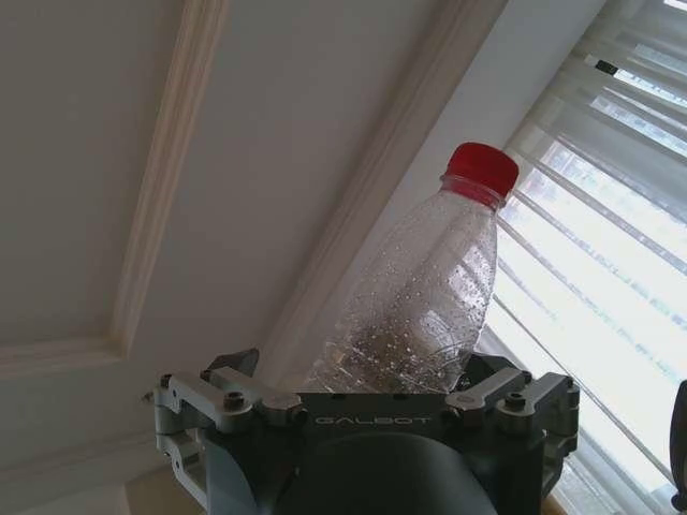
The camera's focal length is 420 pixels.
(1) Estimate depth: the spot at pixel (63, 487). Report lengths in feet.
Solution: 8.6 feet
(2) Work out how far the spot at pixel (501, 43) is from the camera's viewpoint. Report lengths in feet.
Solution: 5.6 feet
(3) Which has the larger distance to the camera, the spot at pixel (157, 184) or the spot at pixel (646, 401)?
Solution: the spot at pixel (646, 401)
(4) Quick check: how far is the spot at pixel (63, 487) from the spot at pixel (463, 32), in feet?
Solution: 11.1 feet
(5) the depth at the spot at pixel (366, 114), in feet?
Solution: 6.3 feet
(6) Find the real distance, not the image one, between the spot at pixel (501, 43) and the spot at pixel (157, 184). Report lengths in feet.
Solution: 5.0 feet
(7) How far off is the spot at pixel (463, 32) from whoever took this picture, in feet?
Solution: 5.6 feet
(8) In this picture, how far from the camera is the spot at pixel (364, 231), in feet?
Solution: 7.1 feet
